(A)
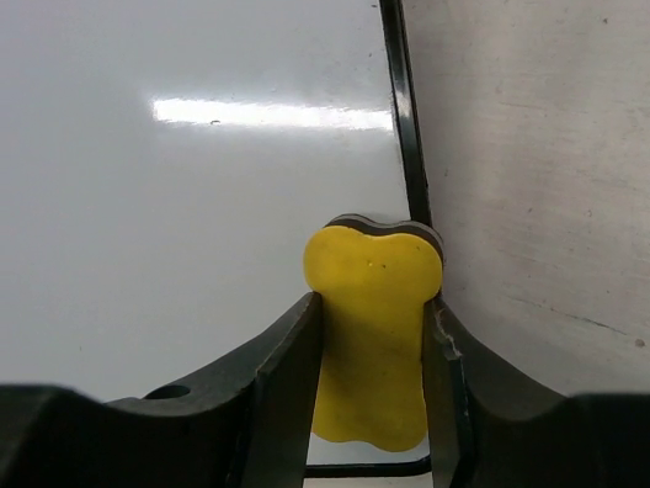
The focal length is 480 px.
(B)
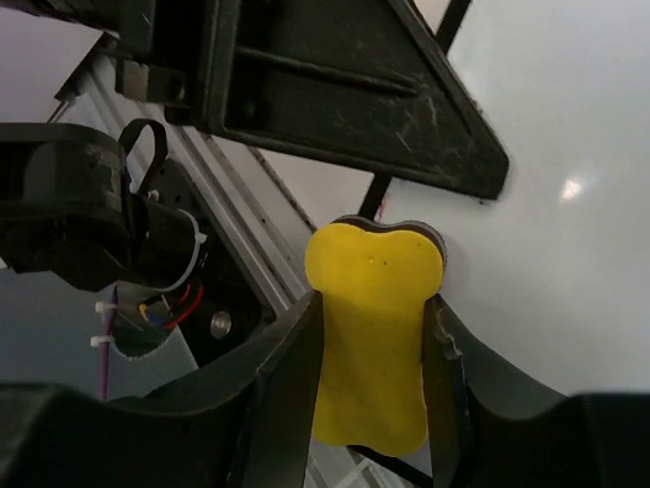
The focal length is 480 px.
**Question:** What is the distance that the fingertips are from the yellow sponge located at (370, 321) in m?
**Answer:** 0.01 metres.

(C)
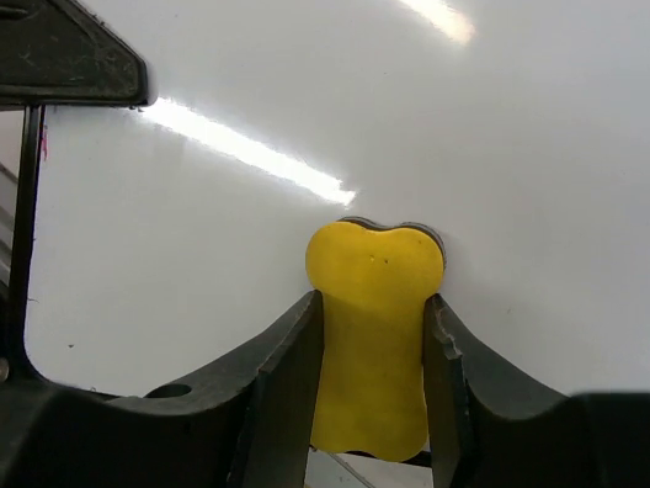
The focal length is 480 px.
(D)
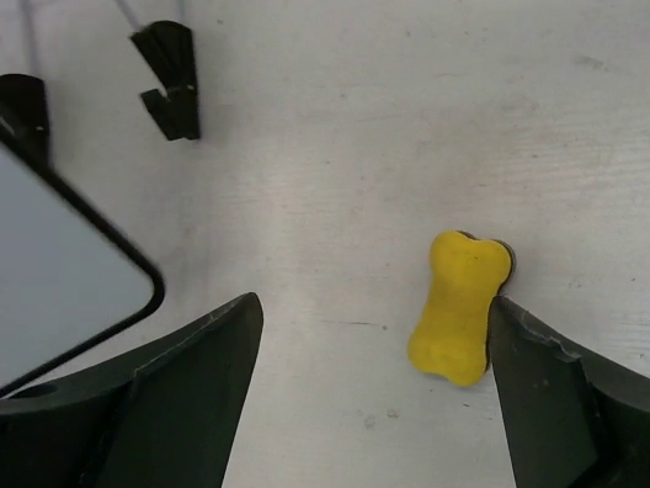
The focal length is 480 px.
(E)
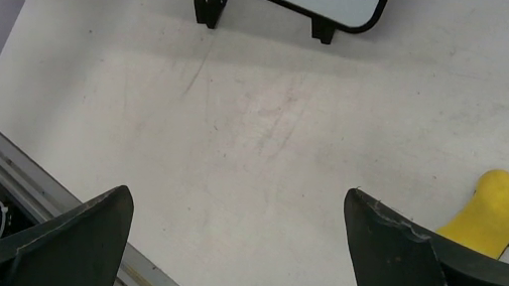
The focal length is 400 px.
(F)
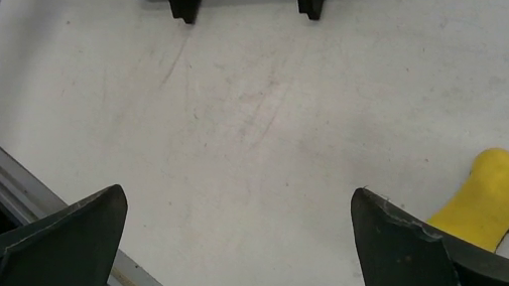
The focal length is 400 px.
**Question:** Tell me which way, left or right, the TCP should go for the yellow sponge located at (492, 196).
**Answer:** Right.

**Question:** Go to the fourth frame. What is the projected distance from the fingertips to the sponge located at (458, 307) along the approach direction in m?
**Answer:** 0.05 metres.

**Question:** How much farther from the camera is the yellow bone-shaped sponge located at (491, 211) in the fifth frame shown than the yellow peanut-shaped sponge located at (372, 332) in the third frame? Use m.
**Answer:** 0.11 metres.

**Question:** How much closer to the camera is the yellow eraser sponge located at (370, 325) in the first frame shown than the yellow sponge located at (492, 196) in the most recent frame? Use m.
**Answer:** 0.08 metres.

